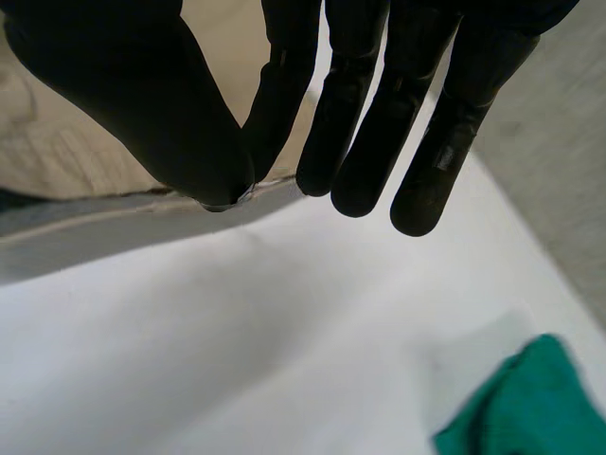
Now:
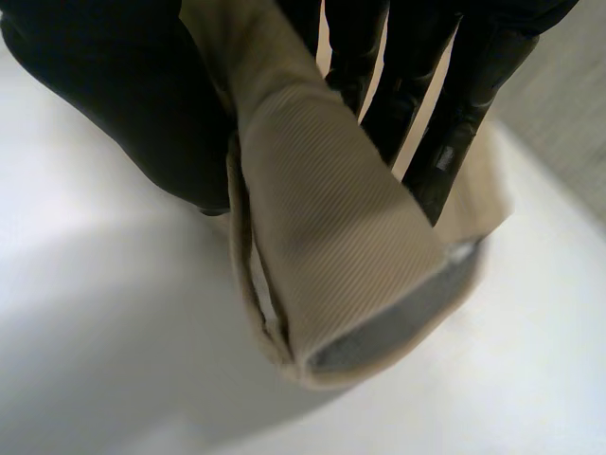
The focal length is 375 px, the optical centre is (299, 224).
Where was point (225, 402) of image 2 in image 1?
[20, 266]
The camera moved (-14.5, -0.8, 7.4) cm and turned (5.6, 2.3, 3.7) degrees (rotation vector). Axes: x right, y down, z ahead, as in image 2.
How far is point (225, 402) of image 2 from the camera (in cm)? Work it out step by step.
Match in image 1: (20, 266)
Lens distortion: small
Corrected for the turn = (20, 266) rotated by (-5.6, -2.3, -3.7) degrees = (-5, 325)
Parallax in x = -5 − 225 = -230 px
Pixels from centre = -5 − 299 = -304 px
Depth = (focal length × move right − pixels from centre × move ahead) ÷ parallax = (375 × (-14.5) − (-304) × 7.4) ÷ (-230) = (-5437.5 − (-2249.6)) ÷ (-230) = -3187.9 ÷ (-230) = 13.9 cm
